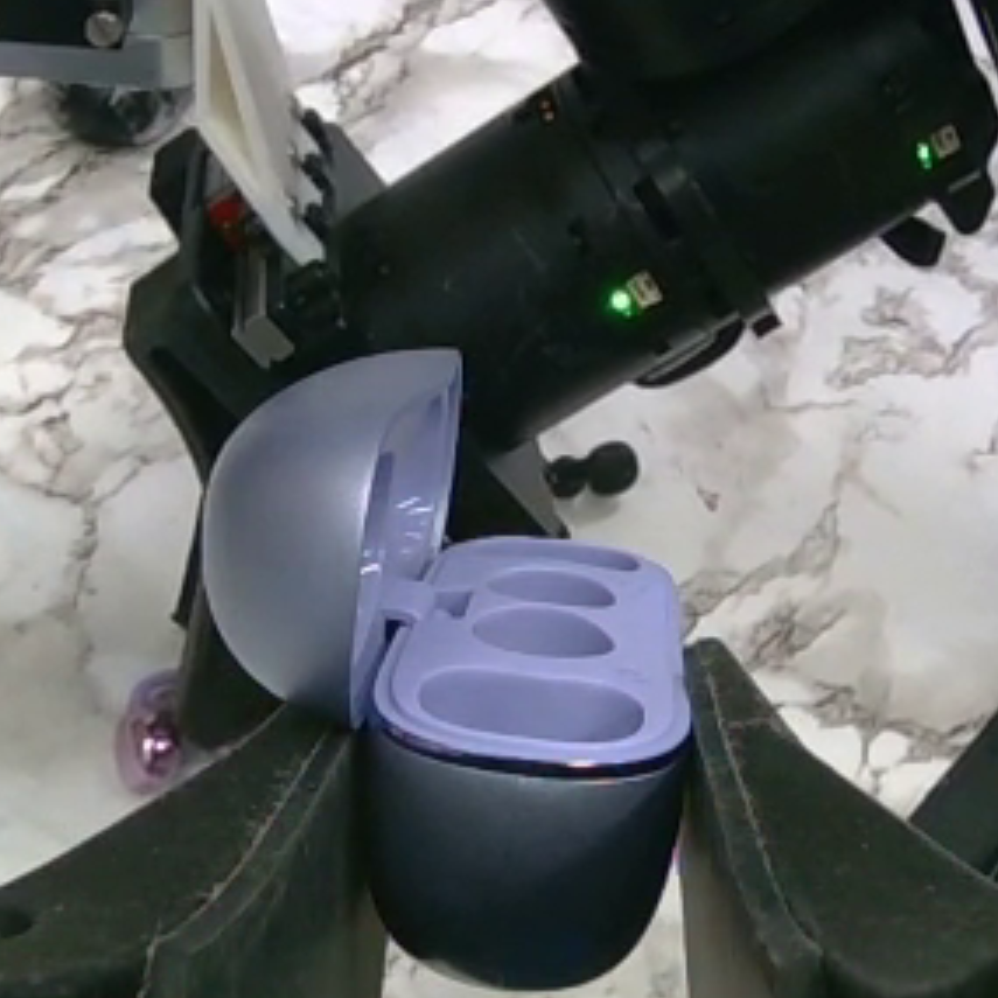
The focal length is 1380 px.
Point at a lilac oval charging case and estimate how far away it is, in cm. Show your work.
Pixel: (506, 677)
Endpoints: (316, 376), (635, 940)
Size in pixels = √((635 − 316)² + (940 − 376)²) = 648 px
Physical size ≈ 5.4 cm
Distance = focal length × physical size ÷ size in pixels = 1380 × 5.4 ÷ 648 = 11.5 cm
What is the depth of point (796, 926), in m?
0.074
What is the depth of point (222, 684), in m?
0.291
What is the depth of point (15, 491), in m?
0.338
